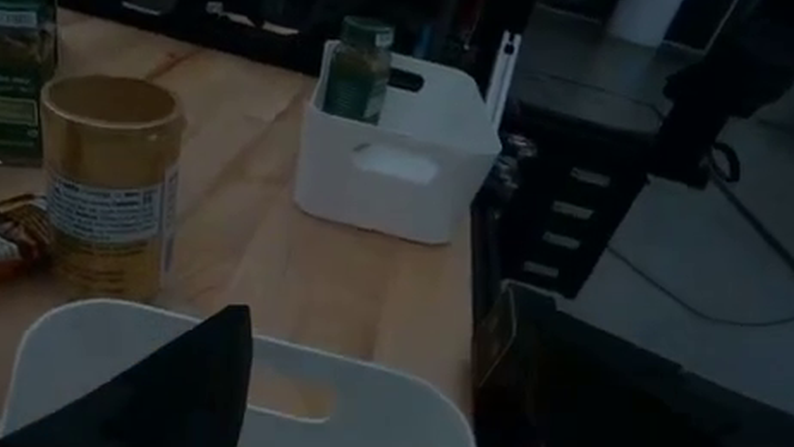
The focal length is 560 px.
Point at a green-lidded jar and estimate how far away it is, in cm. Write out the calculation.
Pixel: (358, 74)
Endpoints: (330, 62), (388, 75)
Size in the image = √((388 − 330)² + (75 − 62)²) = 59 px
Real size ≈ 5.2 cm
Depth = focal length × real size ÷ size in the image = 560 × 5.2 ÷ 59 = 49.4 cm
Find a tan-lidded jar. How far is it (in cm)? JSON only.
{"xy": [86, 164], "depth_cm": 22.8}
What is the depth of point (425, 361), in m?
0.312
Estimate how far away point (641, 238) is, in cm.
228.8
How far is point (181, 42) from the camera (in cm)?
68.0
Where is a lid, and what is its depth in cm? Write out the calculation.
Pixel: (366, 31)
Endpoints: (342, 29), (393, 36)
Size in the image = √((393 − 342)² + (36 − 29)²) = 51 px
Real size ≈ 4.3 cm
Depth = focal length × real size ÷ size in the image = 560 × 4.3 ÷ 51 = 47.2 cm
